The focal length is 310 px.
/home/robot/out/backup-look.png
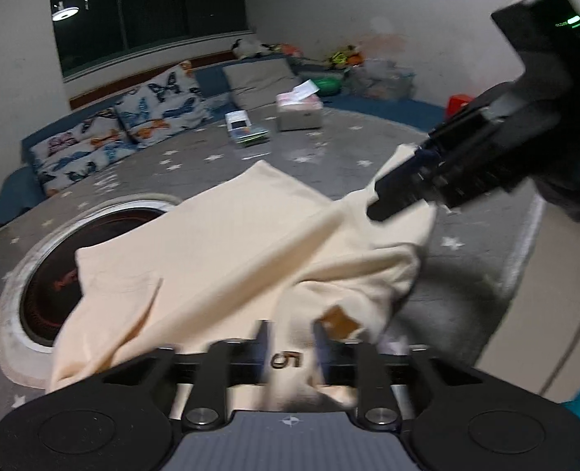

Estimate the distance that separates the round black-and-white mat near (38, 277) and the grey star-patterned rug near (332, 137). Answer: My estimate is 52.6 centimeters.
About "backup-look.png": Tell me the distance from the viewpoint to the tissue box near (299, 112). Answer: Its depth is about 56.6 centimeters.
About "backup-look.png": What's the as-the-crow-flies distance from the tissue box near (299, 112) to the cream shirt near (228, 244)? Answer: Roughly 37.1 centimeters in a straight line.
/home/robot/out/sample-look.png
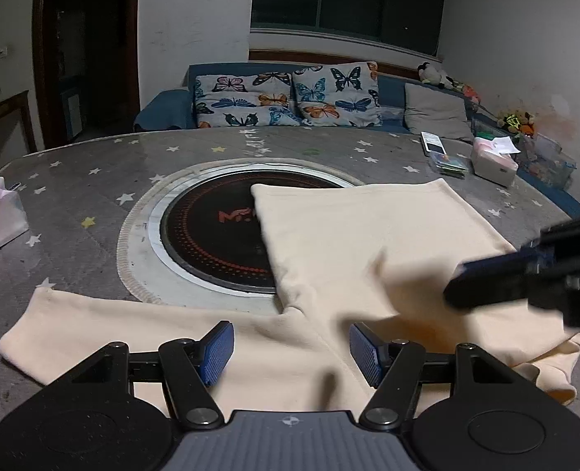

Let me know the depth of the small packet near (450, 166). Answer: Approximately 47.9 centimeters.
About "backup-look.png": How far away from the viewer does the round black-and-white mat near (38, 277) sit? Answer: The depth is 30.0 centimeters.
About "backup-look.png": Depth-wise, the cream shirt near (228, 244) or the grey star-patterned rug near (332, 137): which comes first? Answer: That's the cream shirt.
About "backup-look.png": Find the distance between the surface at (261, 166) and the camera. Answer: It's 41.9 centimeters away.
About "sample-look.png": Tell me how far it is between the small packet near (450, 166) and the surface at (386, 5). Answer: My estimate is 292.4 centimeters.
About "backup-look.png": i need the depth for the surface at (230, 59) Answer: About 238.1 centimeters.
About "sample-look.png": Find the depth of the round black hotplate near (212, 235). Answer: 29.7 centimeters.
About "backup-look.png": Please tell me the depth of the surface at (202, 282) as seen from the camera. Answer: Somewhere near 26.3 centimeters.
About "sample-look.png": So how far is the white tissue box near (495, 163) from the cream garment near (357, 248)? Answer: Approximately 41.1 centimeters.
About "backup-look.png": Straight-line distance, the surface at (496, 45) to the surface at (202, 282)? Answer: Estimated: 217.9 centimeters.
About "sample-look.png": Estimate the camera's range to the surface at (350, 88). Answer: It's about 187.6 centimeters away.
